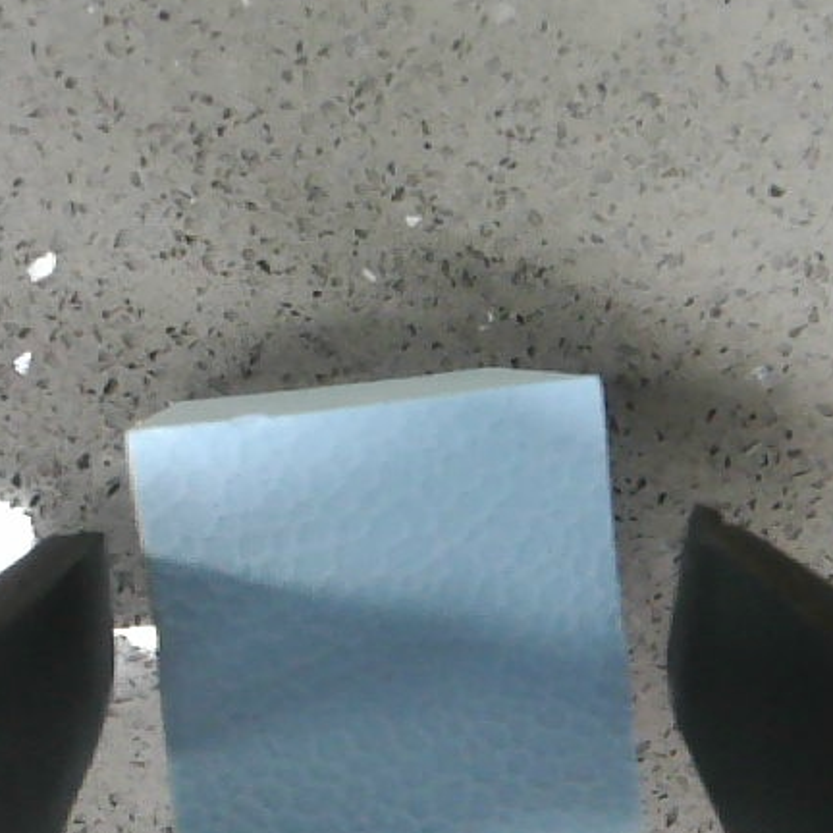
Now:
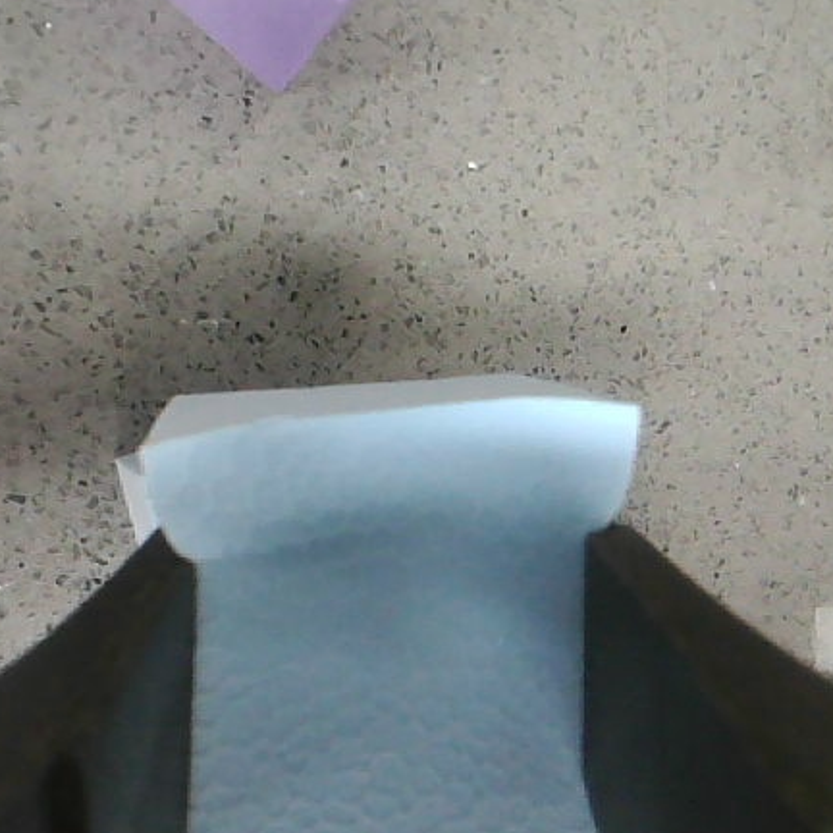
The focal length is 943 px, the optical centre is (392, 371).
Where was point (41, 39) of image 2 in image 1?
out of view
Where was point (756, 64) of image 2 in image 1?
out of view
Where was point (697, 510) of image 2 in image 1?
out of view
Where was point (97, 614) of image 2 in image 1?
on the gripper
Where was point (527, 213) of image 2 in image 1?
out of view
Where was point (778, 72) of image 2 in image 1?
out of view
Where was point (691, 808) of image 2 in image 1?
on the gripper
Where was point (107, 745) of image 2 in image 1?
on the gripper
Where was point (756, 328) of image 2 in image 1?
out of view
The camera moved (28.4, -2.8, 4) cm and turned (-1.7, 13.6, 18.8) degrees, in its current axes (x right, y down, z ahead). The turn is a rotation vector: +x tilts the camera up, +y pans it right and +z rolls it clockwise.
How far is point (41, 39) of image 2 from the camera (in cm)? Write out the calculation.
In image 1: out of view, so can't triangulate
Depth by eye ≈ 22.8 cm
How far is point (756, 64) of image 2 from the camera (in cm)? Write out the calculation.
In image 1: out of view, so can't triangulate
Depth by eye ≈ 30.3 cm
